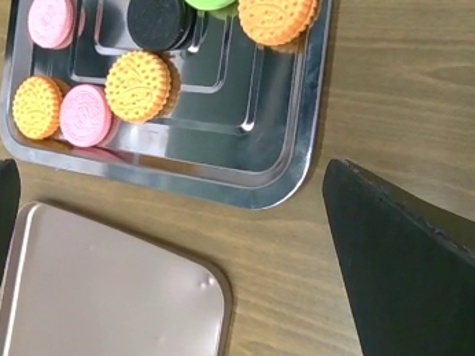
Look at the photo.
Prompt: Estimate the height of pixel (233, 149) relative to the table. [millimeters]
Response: 0 mm.

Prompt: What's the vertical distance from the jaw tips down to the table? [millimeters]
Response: 165 mm.

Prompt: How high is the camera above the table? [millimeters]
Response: 289 mm.

